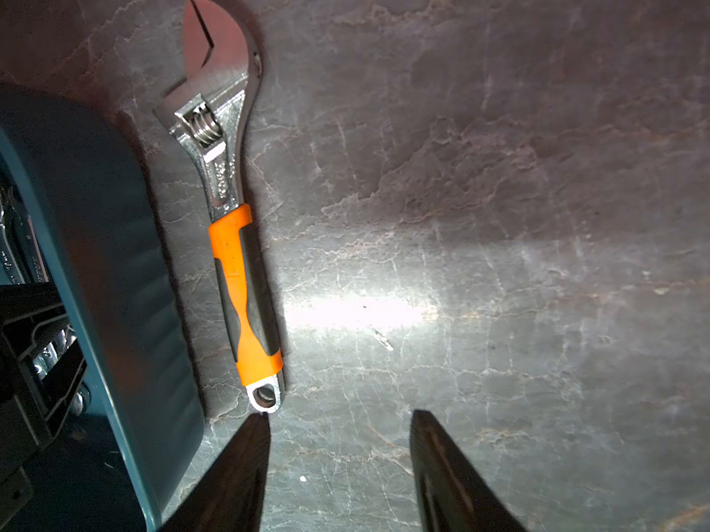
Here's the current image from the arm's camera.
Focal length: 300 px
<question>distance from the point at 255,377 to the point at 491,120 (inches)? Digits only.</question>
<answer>6.8</answer>
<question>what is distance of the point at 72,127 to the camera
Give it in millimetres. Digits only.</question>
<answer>119</answer>
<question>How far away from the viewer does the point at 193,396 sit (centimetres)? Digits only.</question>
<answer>18.7</answer>
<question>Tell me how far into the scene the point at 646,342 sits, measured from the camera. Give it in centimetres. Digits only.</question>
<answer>15.2</answer>
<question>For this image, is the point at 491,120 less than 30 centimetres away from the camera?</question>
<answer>Yes</answer>
